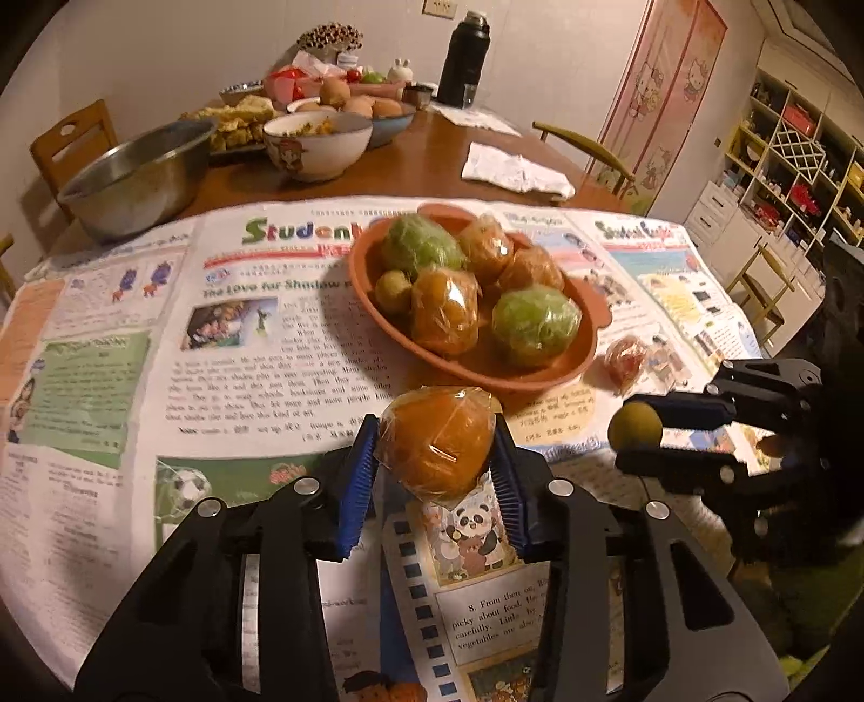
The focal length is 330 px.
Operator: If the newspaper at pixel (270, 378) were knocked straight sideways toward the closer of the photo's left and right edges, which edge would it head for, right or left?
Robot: left
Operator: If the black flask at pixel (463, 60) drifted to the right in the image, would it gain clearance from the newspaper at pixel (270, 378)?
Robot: yes
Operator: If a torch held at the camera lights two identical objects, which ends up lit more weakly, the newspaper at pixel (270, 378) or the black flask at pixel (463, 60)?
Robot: the black flask
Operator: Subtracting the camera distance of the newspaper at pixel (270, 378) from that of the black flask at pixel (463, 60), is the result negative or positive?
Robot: positive
